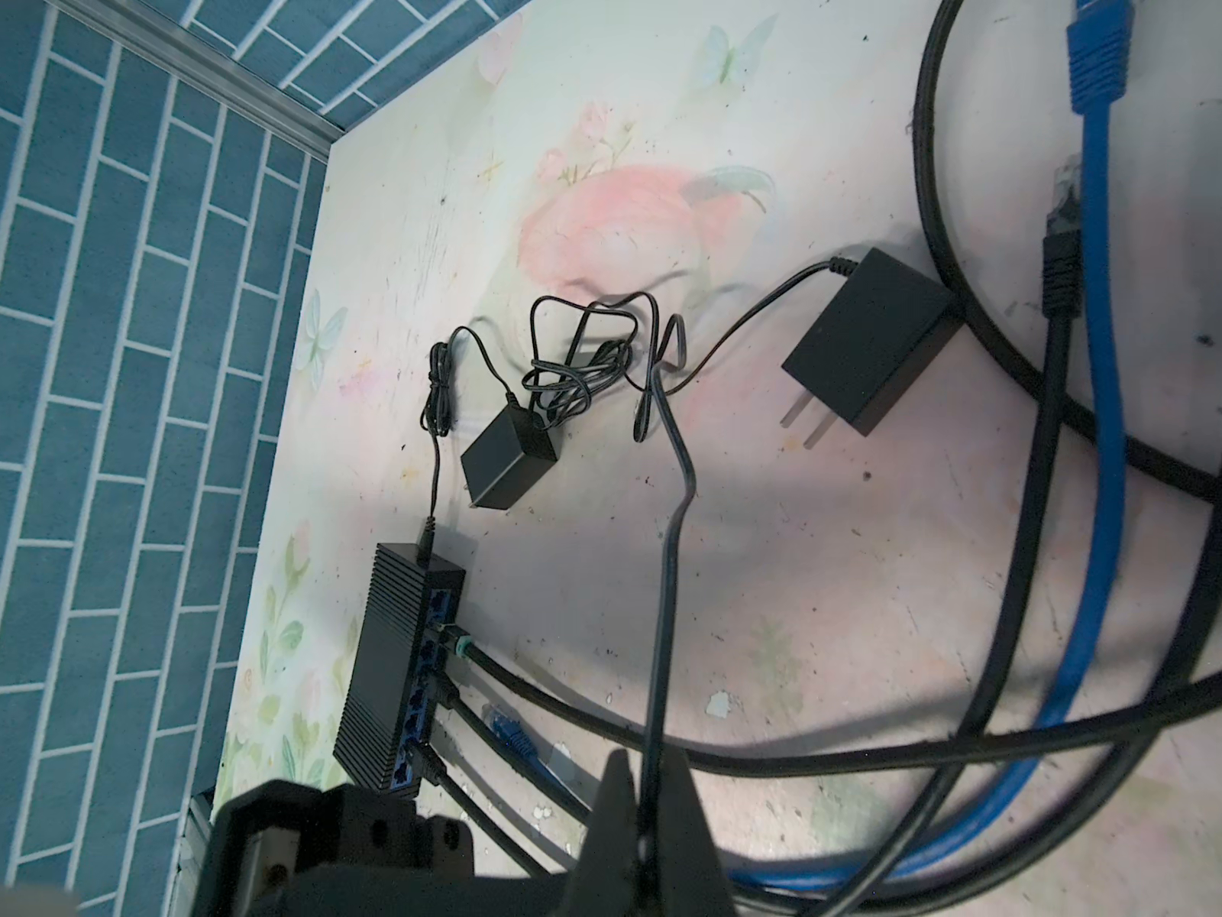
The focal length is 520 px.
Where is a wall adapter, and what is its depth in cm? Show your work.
Pixel: (886, 322)
Edge pixels: (829, 304), (919, 373)
Apparent size = sqrt((919 - 829)^2 + (373 - 304)^2) = 113 px
Actual size: about 3.8 cm
Distance = focal length * actual size / apparent size = 520 * 3.8 / 113 = 17.5 cm
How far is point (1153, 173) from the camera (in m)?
0.156
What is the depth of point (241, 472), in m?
0.598
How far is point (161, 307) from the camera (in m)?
0.532
